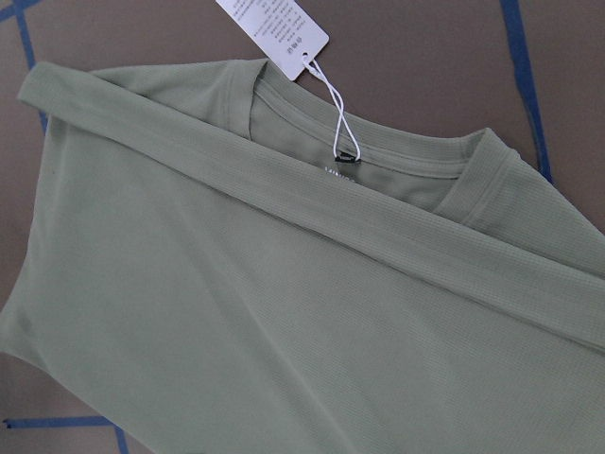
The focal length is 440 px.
Q: I need to know which is nearer the camera, the spot at (x=513, y=338) or the spot at (x=252, y=184).
A: the spot at (x=252, y=184)
B: the spot at (x=513, y=338)
A: B
Q: The spot at (x=427, y=346) — depth?
A: 30.7 cm
B: 65.9 cm
A: A
Q: Find the depth of the spot at (x=253, y=129).
A: 33.5 cm
B: 18.3 cm
C: 10.0 cm
D: 61.3 cm
A: A
Q: Is the distance from the camera to the spot at (x=495, y=49) smaller than the distance from the camera to the spot at (x=59, y=239)?
A: Yes
B: No
A: A
Q: How far is the spot at (x=451, y=246) from me, looking through this camera?
A: 58.5 cm
B: 29.5 cm
A: B
Q: Could you tell me how far apart the spot at (x=253, y=129) and the spot at (x=59, y=239) really are?
A: 4.8 cm
B: 10.2 cm
C: 21.7 cm
D: 46.3 cm
A: C
